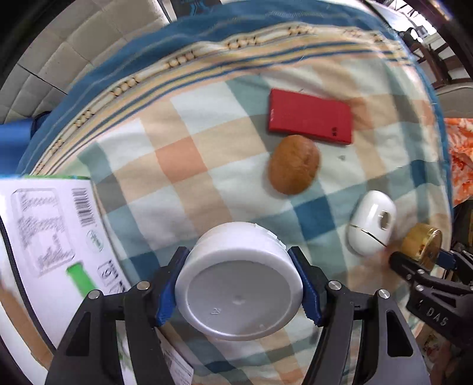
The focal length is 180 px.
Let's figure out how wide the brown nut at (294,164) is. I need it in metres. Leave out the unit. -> 0.031
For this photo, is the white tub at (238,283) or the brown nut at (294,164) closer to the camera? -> white tub
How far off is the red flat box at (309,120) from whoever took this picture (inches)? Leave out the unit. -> 4.4
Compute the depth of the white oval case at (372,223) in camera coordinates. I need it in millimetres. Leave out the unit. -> 111
